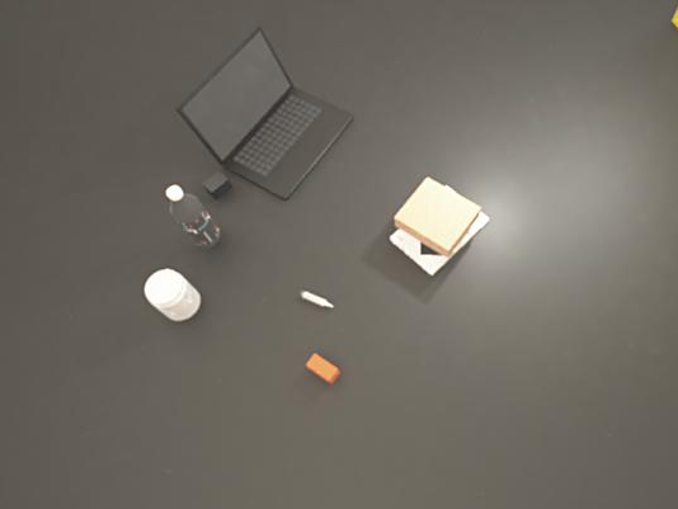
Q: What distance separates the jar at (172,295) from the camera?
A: 1.25 m
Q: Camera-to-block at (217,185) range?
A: 1.45 m
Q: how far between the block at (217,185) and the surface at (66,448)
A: 0.69 m
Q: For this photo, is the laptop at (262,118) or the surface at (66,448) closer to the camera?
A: the surface at (66,448)
